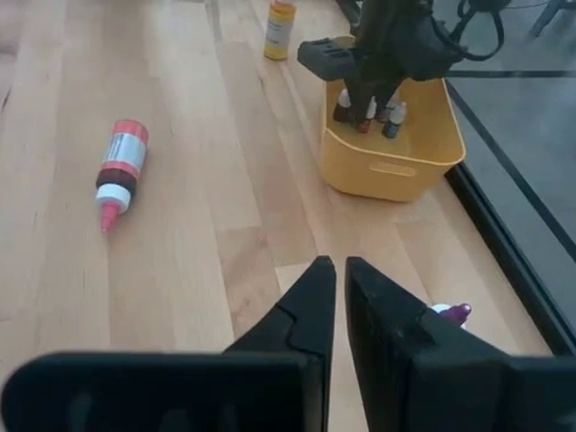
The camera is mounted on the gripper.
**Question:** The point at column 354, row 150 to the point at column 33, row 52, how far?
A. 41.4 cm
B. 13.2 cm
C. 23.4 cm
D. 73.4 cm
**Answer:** A. 41.4 cm

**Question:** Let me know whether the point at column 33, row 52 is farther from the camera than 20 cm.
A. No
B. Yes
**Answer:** B. Yes

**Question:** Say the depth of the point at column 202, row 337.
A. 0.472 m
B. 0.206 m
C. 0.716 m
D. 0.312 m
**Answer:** D. 0.312 m

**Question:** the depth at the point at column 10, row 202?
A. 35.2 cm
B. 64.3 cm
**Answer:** A. 35.2 cm

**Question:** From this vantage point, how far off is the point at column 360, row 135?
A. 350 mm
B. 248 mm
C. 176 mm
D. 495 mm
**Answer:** D. 495 mm

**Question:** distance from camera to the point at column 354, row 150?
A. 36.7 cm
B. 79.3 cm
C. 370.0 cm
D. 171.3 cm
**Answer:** A. 36.7 cm

